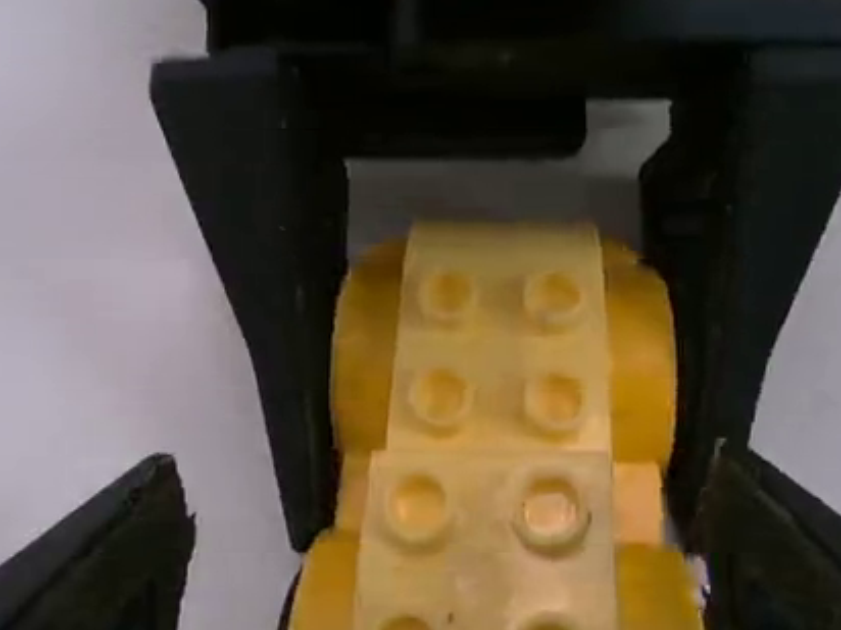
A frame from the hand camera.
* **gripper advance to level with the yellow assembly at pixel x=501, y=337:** 3.0 centimeters.
